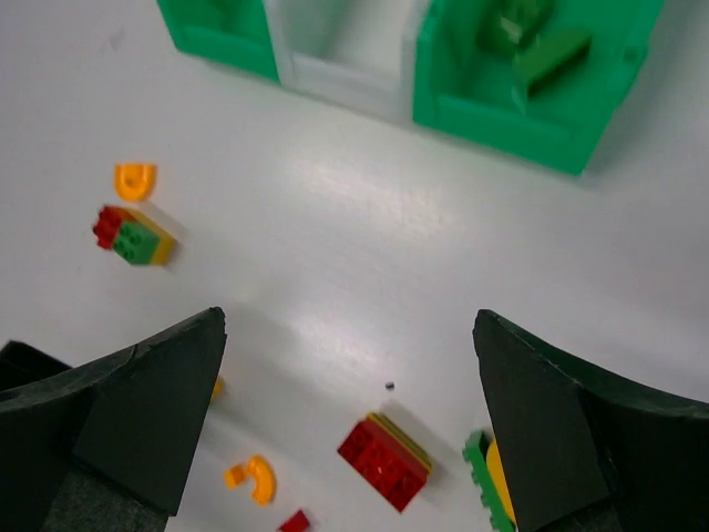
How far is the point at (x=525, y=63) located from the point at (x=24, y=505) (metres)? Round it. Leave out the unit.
0.32

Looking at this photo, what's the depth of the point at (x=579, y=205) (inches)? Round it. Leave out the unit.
12

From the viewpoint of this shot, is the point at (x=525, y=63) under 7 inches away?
No.

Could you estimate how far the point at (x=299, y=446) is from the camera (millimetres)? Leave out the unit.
381

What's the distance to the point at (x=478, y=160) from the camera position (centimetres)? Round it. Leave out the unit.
33

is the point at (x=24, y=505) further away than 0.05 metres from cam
Yes.

